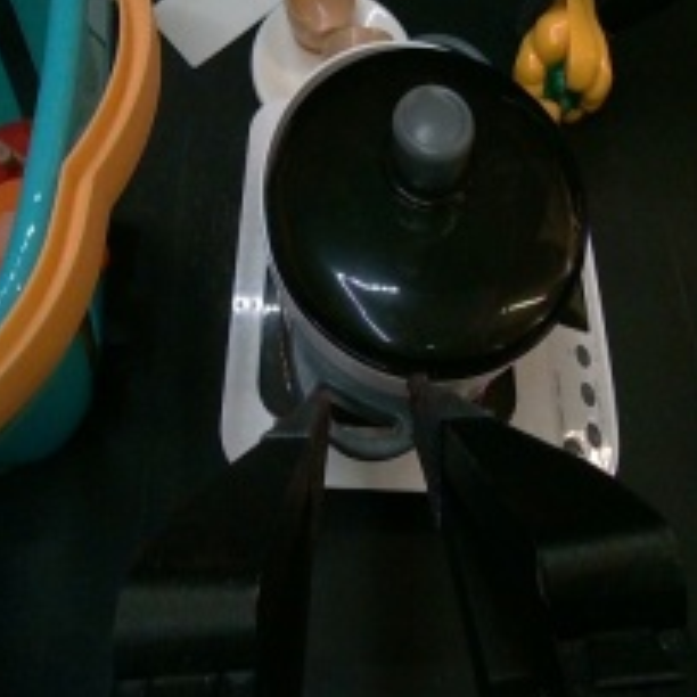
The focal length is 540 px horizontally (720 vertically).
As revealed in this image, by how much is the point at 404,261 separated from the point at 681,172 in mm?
305

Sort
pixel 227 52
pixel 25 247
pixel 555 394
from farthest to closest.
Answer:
pixel 227 52
pixel 555 394
pixel 25 247

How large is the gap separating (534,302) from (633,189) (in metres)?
0.245

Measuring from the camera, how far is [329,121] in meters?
0.203

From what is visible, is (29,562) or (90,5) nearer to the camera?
(90,5)

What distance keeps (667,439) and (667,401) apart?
0.73 inches

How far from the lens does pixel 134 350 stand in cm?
32.0

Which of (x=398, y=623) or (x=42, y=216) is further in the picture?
(x=398, y=623)

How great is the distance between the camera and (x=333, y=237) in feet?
0.613

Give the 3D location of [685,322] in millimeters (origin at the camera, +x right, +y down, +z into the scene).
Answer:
(218, -12, 339)

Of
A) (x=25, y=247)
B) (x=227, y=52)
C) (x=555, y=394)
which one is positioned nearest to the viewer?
(x=25, y=247)

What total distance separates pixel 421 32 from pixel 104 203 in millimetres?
316

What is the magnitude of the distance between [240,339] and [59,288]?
12.8cm

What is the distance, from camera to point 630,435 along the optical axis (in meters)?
0.313

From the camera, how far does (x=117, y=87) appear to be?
17.4 centimetres

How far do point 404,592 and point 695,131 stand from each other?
335 millimetres

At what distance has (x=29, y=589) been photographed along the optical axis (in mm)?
278

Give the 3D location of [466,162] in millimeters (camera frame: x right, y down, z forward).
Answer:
(40, -48, 181)

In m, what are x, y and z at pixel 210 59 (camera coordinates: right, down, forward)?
(-0.102, -0.160, 0.391)

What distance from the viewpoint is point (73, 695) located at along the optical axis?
264 millimetres

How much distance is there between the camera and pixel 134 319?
32.5cm

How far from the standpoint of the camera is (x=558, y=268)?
18.6 cm

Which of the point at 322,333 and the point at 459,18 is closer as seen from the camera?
the point at 322,333
